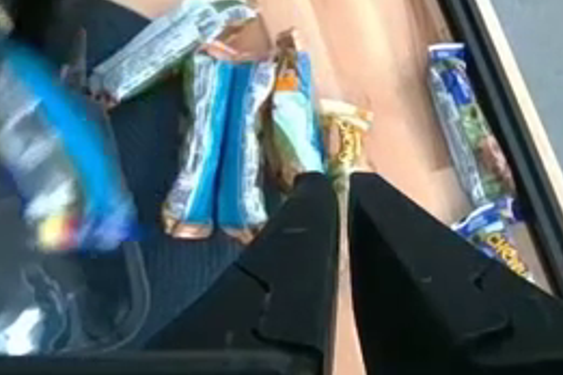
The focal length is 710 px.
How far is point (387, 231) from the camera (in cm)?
8.4
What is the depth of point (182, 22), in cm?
46.8
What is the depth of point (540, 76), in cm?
150.1
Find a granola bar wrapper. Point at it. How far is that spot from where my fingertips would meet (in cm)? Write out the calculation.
Where the fingertips would meet: at (358, 210), depth ≈ 10.9 cm
Granola bar wrapper: at (242, 214), depth ≈ 42.8 cm
Ahead = object depth - fingertip depth = 42.8 - 10.9 = 31.9 cm
Right of the fingertips ≈ -3.9 cm
Down from the fingertips ≈ 5.7 cm
Total distance = sqrt(ahead^2 + right^2 + down^2) = sqrt(31.9^2 + (-3.9)^2 + 5.7^2) = 32.6 cm
